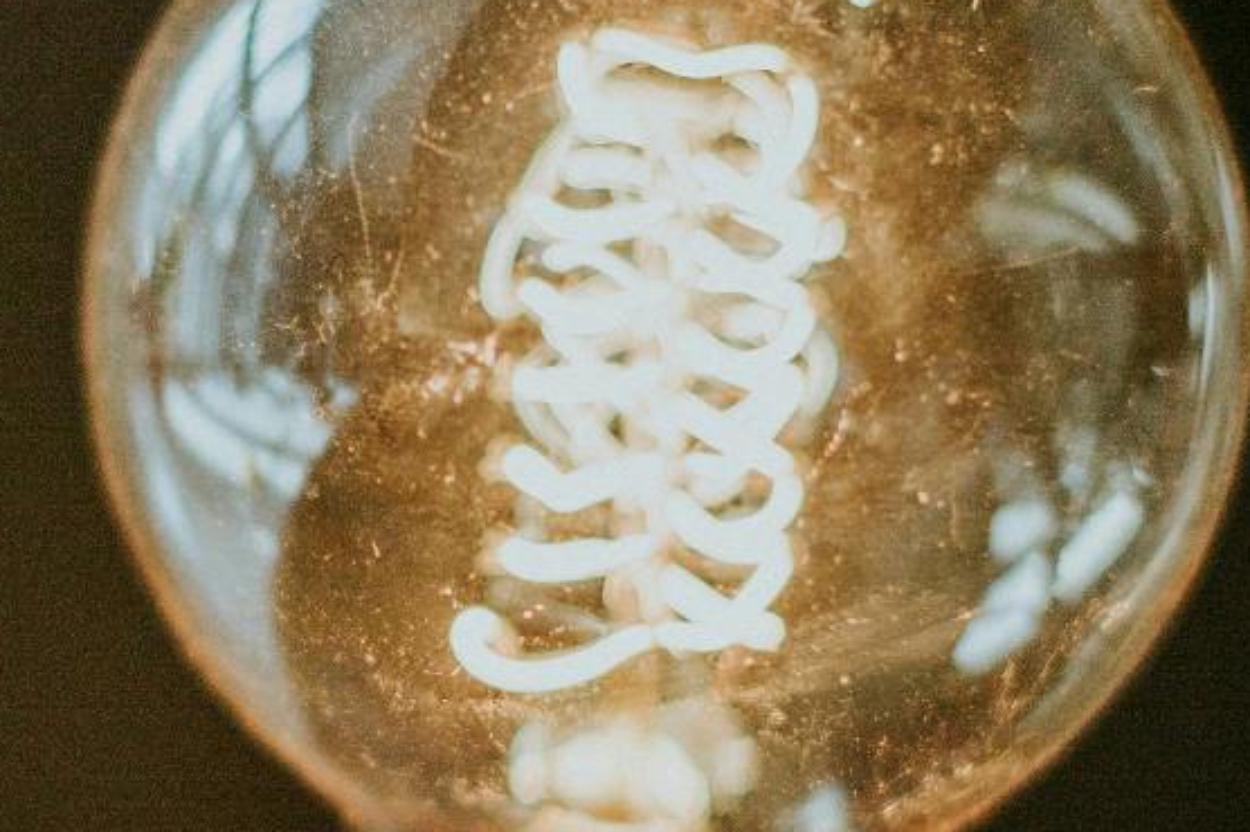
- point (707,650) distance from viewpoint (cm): 53.4
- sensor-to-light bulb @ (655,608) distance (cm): 53.3
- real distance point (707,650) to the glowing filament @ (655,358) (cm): 2.4
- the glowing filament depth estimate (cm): 53.0
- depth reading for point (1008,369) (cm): 53.2
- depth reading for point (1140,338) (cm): 53.8
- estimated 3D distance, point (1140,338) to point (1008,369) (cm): 1.3
